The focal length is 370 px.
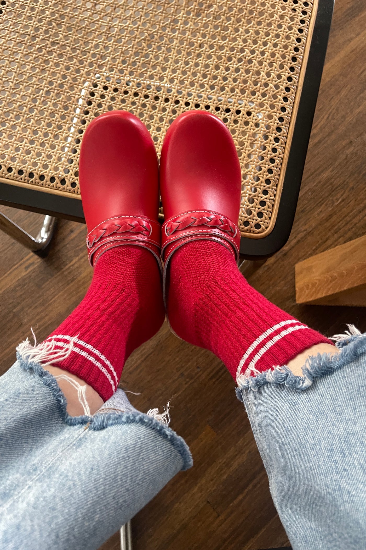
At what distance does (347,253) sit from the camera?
697 mm

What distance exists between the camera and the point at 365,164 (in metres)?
0.95

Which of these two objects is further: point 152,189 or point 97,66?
point 152,189

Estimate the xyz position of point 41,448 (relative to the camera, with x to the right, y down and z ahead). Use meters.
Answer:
(-0.13, 0.15, 0.33)

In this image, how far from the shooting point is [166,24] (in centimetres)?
56

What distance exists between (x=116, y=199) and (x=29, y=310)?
42 cm

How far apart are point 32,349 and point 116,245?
278mm

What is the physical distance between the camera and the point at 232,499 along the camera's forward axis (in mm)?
772

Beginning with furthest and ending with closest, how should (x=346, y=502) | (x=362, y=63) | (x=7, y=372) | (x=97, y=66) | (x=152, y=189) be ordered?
(x=362, y=63)
(x=152, y=189)
(x=97, y=66)
(x=7, y=372)
(x=346, y=502)

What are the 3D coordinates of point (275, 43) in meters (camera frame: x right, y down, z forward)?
(0.14, -0.35, 0.55)

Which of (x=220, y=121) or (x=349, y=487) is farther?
(x=220, y=121)

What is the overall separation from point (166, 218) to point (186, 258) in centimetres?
9

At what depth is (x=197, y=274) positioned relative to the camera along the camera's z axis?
600 millimetres

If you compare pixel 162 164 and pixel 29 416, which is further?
pixel 162 164

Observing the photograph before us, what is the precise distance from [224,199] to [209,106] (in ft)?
0.47

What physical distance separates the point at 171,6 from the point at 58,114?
0.24 metres

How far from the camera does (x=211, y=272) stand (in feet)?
1.93

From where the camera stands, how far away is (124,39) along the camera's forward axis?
555 mm

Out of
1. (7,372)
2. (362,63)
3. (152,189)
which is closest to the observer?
(7,372)

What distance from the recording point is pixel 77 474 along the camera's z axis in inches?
11.8

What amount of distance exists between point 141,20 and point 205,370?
68cm

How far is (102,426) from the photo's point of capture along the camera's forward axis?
335 millimetres

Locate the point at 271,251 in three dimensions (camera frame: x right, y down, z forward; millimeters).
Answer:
(128, -35, 529)
